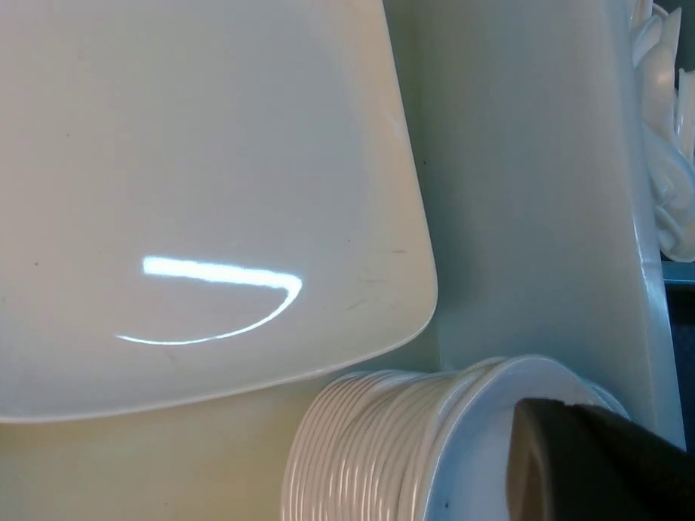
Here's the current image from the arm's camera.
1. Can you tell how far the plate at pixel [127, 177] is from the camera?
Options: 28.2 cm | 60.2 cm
28.2 cm
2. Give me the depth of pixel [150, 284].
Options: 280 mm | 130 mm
280 mm
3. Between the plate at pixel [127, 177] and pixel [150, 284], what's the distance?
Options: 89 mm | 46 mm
46 mm
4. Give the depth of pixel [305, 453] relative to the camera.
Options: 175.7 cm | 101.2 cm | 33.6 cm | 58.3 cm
33.6 cm
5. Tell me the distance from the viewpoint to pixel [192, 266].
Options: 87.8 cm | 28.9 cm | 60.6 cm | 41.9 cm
28.9 cm
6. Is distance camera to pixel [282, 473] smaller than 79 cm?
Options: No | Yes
Yes
